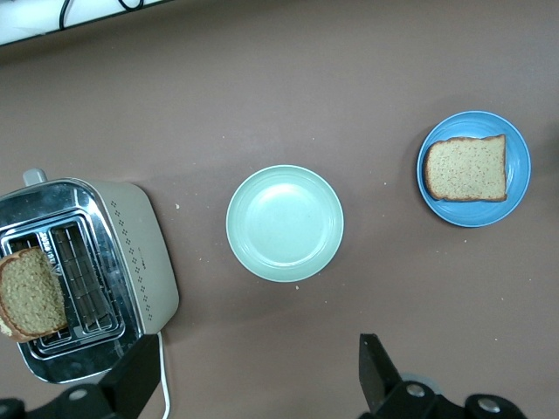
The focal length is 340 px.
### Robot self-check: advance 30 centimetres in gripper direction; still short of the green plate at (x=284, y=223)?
Yes

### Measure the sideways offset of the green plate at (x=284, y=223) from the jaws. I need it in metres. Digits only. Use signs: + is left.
-0.013

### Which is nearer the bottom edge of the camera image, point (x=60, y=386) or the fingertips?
Point (x=60, y=386)

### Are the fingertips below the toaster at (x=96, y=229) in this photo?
Yes

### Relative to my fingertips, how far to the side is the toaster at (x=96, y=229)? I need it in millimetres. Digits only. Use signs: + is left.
217

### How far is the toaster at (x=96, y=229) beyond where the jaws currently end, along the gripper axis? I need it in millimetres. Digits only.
249

